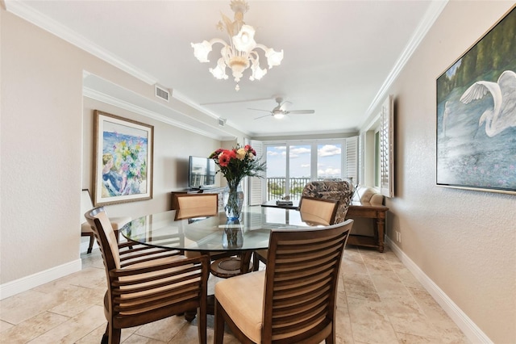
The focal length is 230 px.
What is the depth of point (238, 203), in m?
2.018
